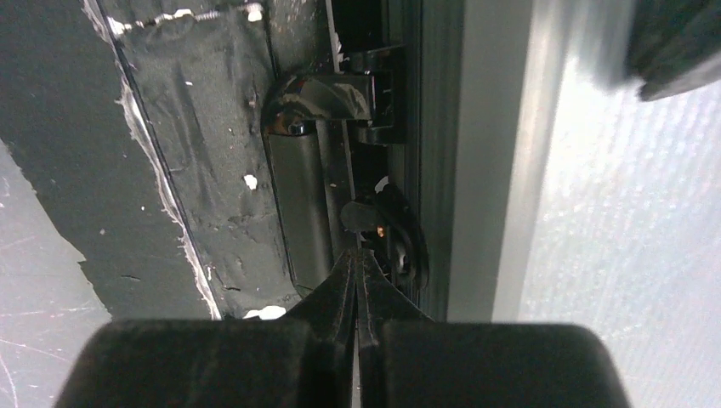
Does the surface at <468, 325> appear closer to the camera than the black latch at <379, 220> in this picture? Yep
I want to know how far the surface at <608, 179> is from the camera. 0.102 m
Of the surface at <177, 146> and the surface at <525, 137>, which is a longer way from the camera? The surface at <177, 146>
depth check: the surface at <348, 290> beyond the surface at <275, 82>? Nope
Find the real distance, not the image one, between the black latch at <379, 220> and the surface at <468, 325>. 0.136 m
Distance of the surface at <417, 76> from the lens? 0.120 m
